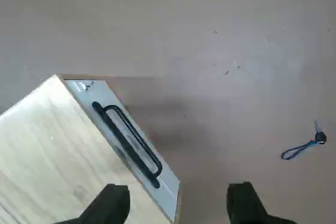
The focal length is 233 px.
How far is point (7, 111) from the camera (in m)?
0.386
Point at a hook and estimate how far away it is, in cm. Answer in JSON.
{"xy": [81, 86], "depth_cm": 43.0}
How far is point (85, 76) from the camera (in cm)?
48.0
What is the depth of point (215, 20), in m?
0.564
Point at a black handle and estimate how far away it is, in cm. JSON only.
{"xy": [127, 145], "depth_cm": 44.5}
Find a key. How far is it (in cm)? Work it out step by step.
Pixel: (305, 145)
Edge pixels: (292, 159), (321, 131)
Size in the image = √((321 - 292)² + (159 - 131)²) = 40 px
Physical size ≈ 10.5 cm
Distance = focal length × physical size / size in the image = 233 × 10.5 / 40 = 61.2 cm
